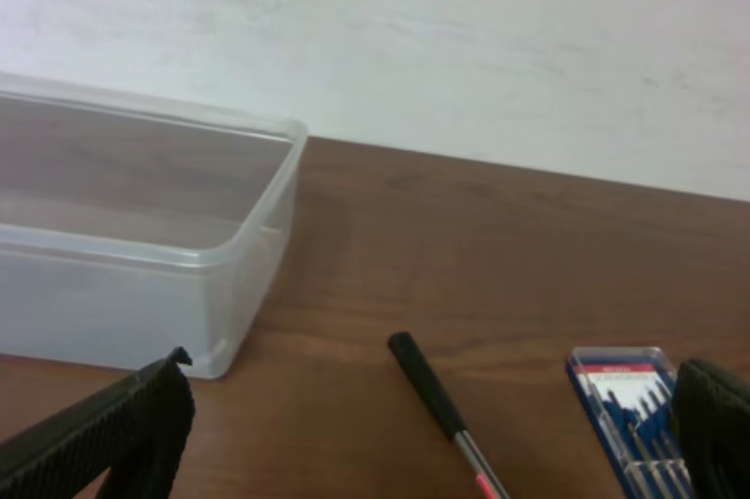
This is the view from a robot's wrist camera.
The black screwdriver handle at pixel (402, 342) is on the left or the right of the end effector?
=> Left.
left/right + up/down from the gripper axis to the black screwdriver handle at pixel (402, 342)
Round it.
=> The gripper should go 2 centimetres left and 14 centimetres down.
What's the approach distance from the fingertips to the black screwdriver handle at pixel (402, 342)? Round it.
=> Around 20 centimetres forward.
